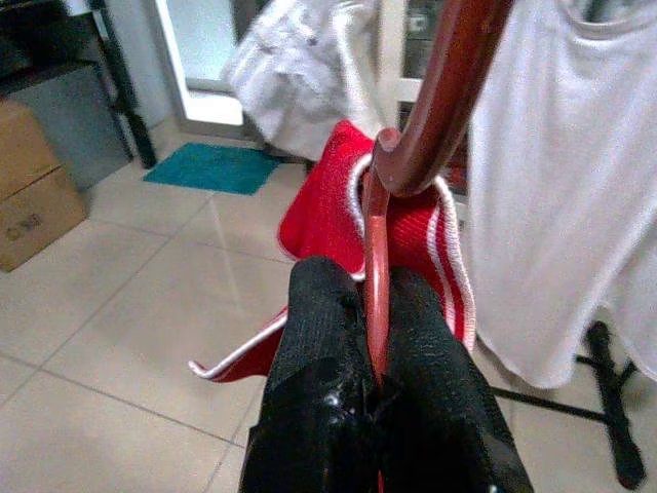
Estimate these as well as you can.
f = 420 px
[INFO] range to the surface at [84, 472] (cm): 83.9
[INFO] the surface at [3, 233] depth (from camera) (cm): 127.7
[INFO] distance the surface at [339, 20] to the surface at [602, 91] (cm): 33.9
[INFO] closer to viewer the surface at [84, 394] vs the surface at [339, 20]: surface at [339, 20]
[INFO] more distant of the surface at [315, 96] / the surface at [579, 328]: surface at [579, 328]
